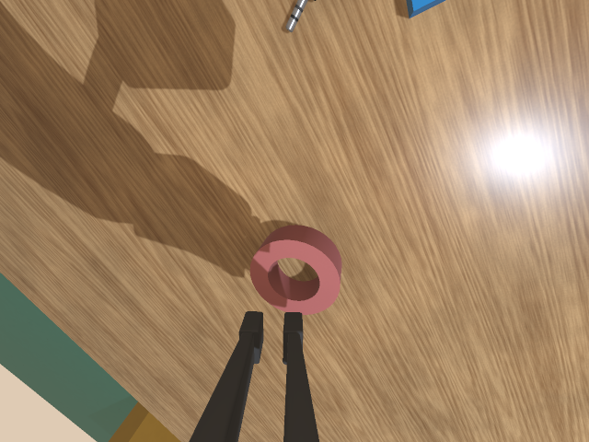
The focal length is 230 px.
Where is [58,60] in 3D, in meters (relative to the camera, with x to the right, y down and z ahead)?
(-0.137, -0.093, 0.135)

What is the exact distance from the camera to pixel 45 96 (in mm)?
147

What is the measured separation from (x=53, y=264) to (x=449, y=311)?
1.118 ft

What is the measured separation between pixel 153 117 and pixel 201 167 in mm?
38

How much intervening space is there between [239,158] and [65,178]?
14.4 centimetres

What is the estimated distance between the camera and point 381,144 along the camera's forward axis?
0.373ft

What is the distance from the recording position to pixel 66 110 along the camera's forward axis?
0.148 m

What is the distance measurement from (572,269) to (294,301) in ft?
0.482

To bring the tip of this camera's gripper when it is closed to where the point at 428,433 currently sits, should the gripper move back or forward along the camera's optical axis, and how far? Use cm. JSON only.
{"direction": "forward", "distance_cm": 7.4}

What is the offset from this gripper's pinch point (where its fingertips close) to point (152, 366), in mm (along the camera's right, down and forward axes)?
(-152, 108, 139)

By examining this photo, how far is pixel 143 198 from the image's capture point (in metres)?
0.164

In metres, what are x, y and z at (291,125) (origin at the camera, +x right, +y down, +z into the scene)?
(-0.002, -0.049, 0.120)

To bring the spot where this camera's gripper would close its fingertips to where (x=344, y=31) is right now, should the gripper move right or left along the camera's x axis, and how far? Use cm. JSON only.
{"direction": "right", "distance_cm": 3.3}

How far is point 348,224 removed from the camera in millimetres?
136

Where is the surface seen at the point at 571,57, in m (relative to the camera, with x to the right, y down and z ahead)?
(0.103, -0.061, 0.087)

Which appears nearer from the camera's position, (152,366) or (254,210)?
(254,210)

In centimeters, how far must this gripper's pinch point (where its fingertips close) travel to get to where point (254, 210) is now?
6.9

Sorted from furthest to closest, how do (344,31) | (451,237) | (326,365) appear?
1. (326,365)
2. (451,237)
3. (344,31)

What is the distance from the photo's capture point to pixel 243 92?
4.67 inches

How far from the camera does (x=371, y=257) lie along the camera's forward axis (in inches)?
5.57

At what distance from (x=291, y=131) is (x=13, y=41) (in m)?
0.174

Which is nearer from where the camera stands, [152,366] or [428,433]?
[428,433]

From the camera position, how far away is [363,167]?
0.394ft

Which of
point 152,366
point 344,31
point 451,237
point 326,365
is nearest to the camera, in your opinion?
point 344,31

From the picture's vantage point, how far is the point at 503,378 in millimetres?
157

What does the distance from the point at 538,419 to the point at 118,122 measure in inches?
13.71
